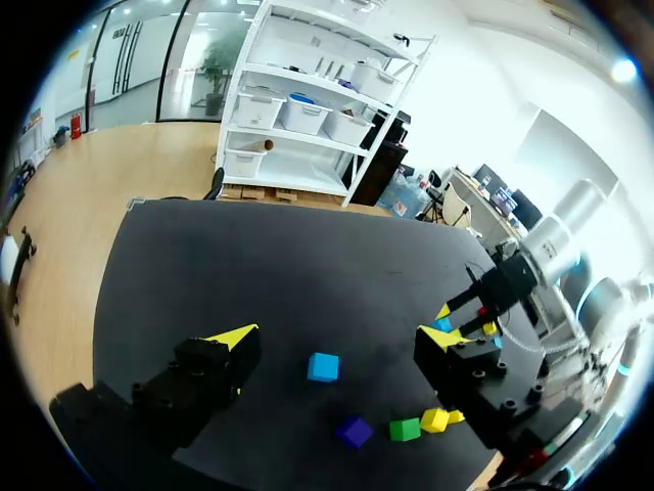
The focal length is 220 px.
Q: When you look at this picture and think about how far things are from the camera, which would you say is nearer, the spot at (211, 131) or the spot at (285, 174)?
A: The spot at (285, 174)
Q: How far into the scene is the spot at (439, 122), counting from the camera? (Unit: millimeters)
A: 2046 mm
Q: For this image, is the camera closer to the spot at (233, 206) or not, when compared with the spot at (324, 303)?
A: No
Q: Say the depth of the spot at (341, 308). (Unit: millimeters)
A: 331 mm
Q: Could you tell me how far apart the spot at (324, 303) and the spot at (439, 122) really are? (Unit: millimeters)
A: 2681 mm
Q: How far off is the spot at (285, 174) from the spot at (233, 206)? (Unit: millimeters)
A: 1422 mm
